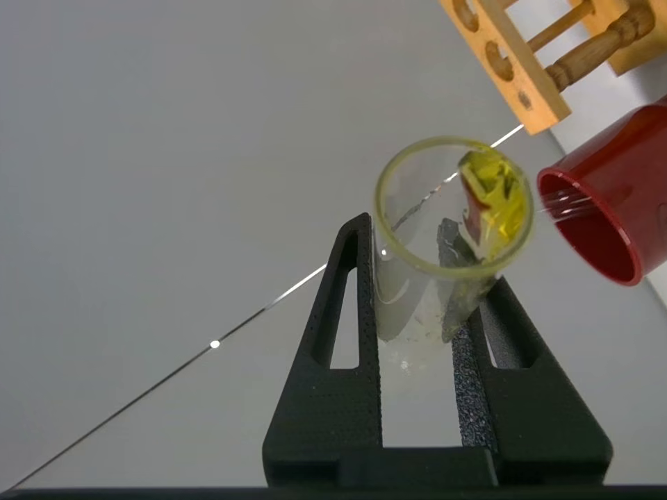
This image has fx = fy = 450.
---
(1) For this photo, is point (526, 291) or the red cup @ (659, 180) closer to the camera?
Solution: The red cup @ (659, 180) is nearer the lens.
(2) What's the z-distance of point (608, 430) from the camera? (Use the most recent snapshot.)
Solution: Its depth is about 45 cm.
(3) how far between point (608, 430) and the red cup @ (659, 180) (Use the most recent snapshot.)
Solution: I get 36 cm.
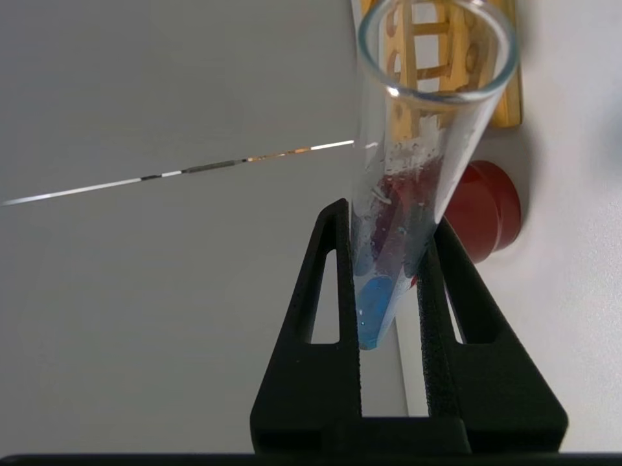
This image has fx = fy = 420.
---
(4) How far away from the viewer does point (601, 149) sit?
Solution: Looks like 22 cm.
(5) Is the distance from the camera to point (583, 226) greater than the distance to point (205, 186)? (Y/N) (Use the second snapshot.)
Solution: N.
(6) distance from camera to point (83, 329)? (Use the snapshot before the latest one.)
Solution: 49 cm from the camera.
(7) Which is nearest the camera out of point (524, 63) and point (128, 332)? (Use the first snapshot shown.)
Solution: Pretty sure it's point (524, 63).
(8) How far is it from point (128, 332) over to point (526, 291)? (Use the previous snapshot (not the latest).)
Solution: Approximately 41 cm.
